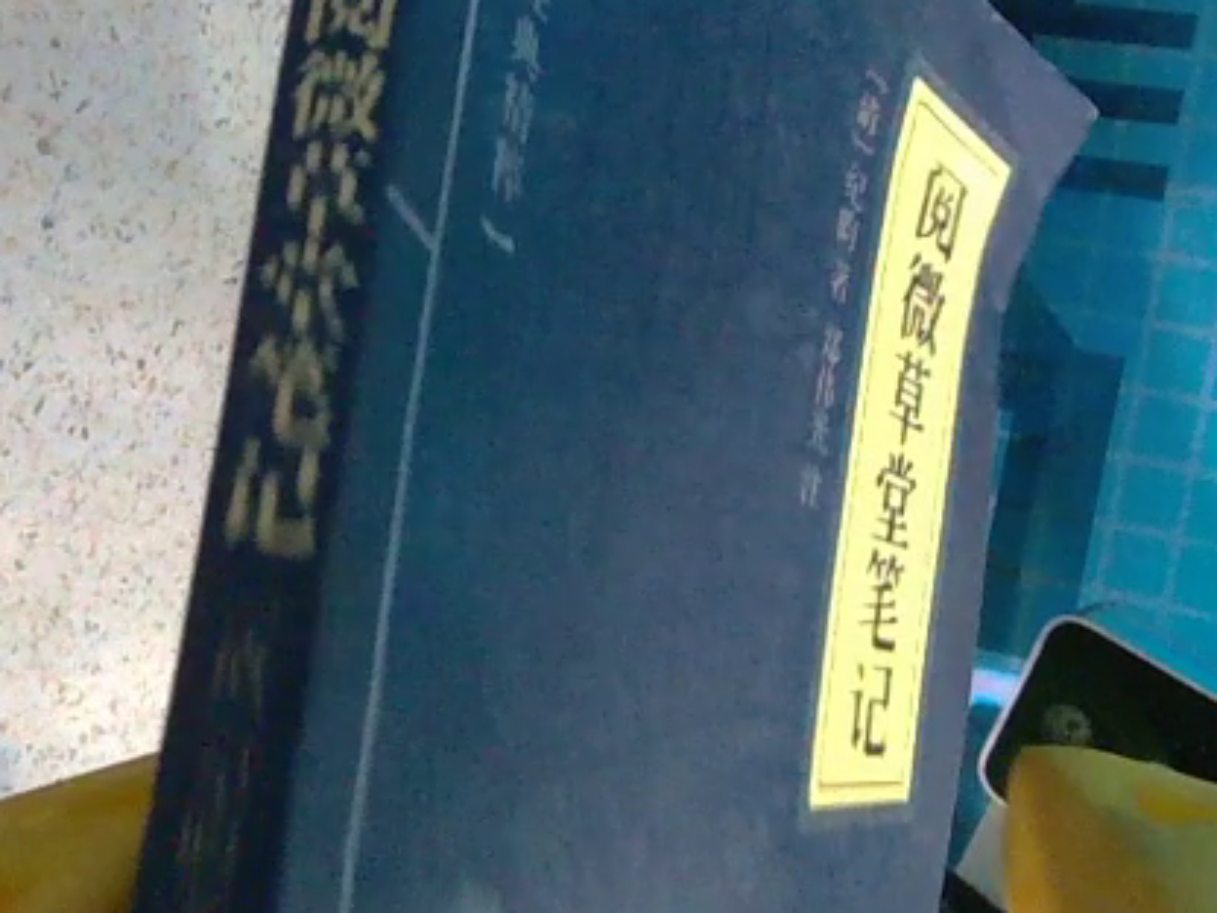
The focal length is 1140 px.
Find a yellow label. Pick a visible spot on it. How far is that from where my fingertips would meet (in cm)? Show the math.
Where the fingertips would meet: at (638, 806), depth ≈ 9.3 cm
Yellow label: at (905, 449), depth ≈ 12.5 cm
Ahead = object depth - fingertip depth = 12.5 - 9.3 = 3.2 cm
Right of the fingertips ≈ 3.0 cm
Down from the fingertips ≈ -2.7 cm
Distance = √(ahead² + right² + down²) = √(3.2² + 3.0² + (-2.7)²) = 5.2 cm
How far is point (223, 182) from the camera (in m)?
0.32
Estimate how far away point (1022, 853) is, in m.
0.09
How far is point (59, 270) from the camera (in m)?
0.27
